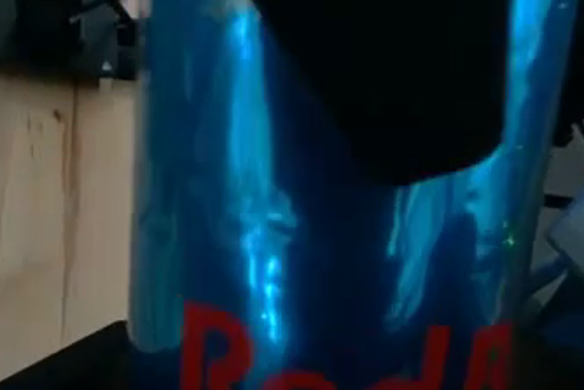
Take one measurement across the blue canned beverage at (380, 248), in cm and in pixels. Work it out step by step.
Actual size ≈ 4.5 cm
Edge pixels: (134, 238), (529, 255)
Apparent size = √((529 − 134)² + (255 − 238)²) = 395 px
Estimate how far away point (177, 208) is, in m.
0.062
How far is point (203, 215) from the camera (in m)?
0.059
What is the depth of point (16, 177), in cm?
45.2
